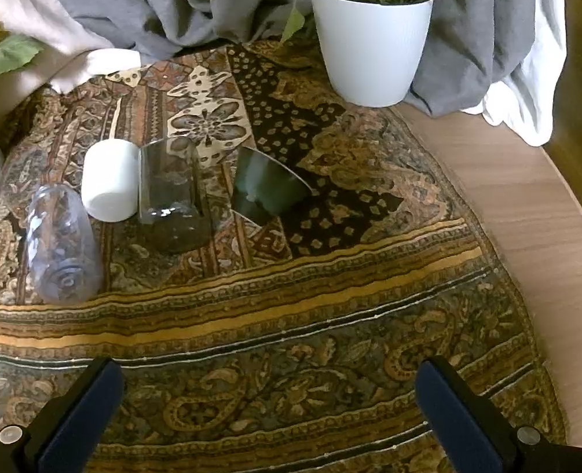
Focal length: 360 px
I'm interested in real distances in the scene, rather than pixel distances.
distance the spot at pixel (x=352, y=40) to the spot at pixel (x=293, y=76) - 5.3 in
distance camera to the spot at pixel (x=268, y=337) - 10.6 in
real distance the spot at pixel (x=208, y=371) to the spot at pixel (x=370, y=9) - 14.3 in
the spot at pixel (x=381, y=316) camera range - 10.7 in
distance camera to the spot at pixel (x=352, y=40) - 13.6 in
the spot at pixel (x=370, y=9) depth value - 11.8 in
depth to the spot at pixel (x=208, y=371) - 10.0 in
